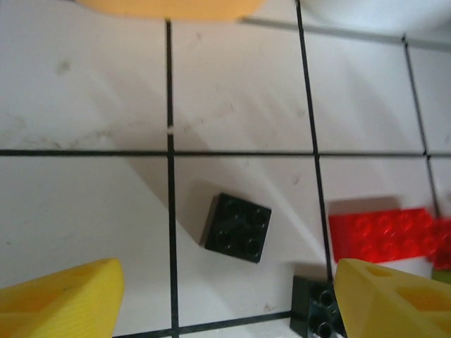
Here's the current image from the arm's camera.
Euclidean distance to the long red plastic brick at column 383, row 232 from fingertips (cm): 12
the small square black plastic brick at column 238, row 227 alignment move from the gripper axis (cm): 1 right, 2 down
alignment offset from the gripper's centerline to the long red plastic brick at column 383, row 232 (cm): 10 right, 4 down
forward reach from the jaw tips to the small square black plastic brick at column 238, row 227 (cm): 5
